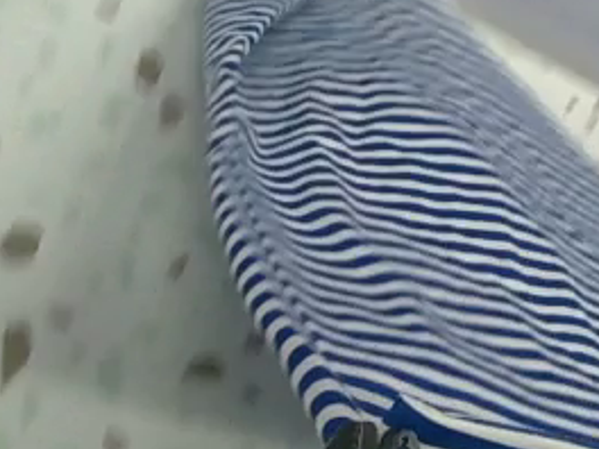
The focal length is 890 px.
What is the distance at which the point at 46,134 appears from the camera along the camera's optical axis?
0.40 metres

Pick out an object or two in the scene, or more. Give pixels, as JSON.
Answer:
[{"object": "cloth", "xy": [457, 248]}]

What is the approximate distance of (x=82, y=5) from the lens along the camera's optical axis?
0.44m

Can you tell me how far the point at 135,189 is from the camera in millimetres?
412

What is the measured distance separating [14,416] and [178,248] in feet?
0.34

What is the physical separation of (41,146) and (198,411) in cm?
13.1

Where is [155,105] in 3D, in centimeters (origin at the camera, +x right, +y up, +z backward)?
(-6.6, 5.5, -43.5)

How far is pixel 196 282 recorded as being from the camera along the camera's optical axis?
40.8 centimetres

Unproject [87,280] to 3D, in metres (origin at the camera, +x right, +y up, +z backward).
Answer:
(-0.087, -0.024, -0.384)

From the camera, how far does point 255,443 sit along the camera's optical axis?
1.278 feet

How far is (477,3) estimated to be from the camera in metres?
0.60

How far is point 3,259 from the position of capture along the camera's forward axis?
37.1cm

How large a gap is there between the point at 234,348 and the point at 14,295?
3.73 inches

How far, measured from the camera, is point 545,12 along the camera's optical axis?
608mm
